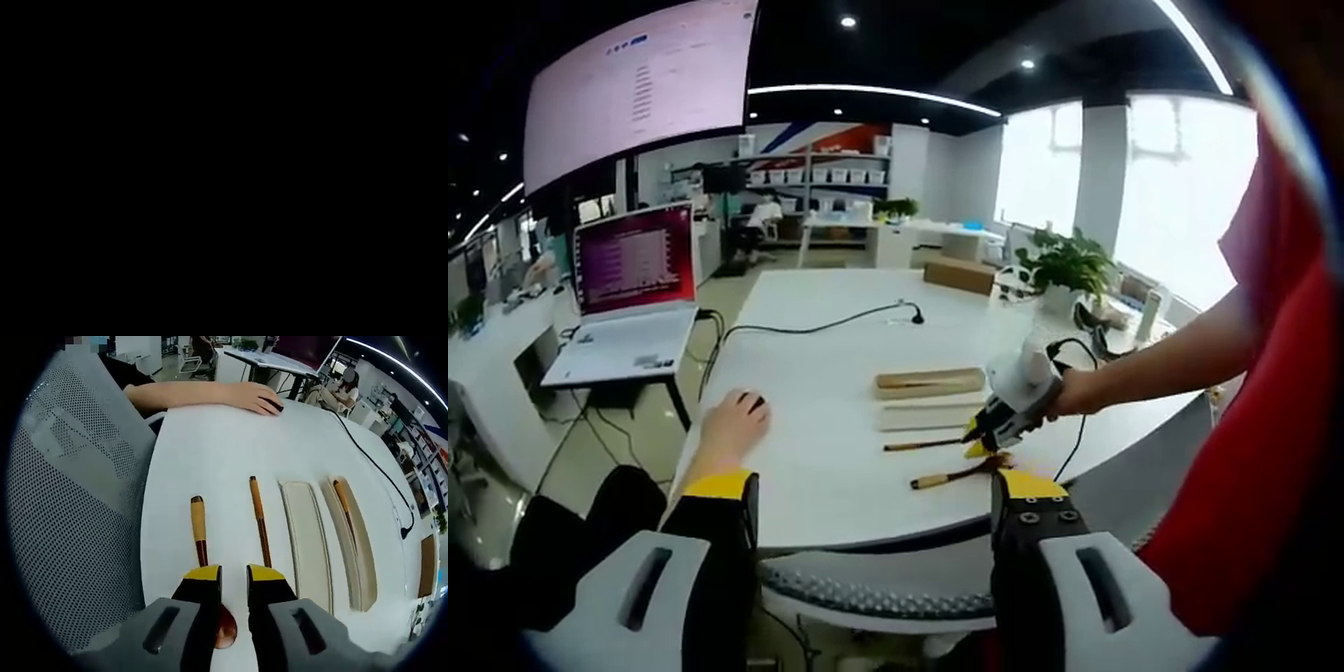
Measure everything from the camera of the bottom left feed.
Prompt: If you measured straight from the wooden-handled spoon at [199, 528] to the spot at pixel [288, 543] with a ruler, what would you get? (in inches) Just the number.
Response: 4.2

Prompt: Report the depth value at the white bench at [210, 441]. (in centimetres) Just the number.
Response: 23.5

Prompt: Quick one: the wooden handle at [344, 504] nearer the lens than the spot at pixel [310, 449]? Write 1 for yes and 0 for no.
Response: 1

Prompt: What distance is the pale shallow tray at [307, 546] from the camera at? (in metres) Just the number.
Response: 0.165

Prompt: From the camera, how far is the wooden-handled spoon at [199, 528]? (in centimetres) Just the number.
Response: 15.8

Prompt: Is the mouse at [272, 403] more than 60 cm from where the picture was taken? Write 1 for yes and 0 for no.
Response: 0

